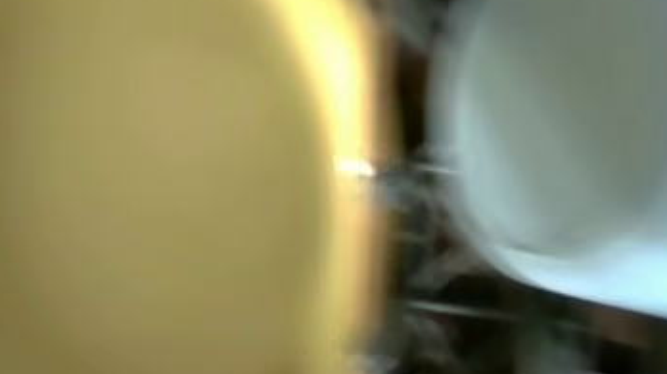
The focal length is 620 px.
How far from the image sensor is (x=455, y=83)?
0.611 feet

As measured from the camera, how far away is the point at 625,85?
138 millimetres

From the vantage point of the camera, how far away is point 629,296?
148mm

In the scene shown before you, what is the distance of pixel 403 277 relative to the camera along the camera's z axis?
24.9cm

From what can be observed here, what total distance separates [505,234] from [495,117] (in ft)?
0.10

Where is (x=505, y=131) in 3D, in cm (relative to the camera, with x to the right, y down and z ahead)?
(4.6, -1.5, 16.6)

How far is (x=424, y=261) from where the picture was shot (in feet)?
0.81

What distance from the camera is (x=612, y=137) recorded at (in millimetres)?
138

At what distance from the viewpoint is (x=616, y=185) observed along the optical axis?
0.14 metres

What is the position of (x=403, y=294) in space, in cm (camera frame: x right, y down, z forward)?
(2.8, 4.3, 25.0)

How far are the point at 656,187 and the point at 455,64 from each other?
0.07m

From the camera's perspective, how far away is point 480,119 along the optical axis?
0.18m

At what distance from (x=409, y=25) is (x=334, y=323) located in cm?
11.5

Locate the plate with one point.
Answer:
(96, 229)
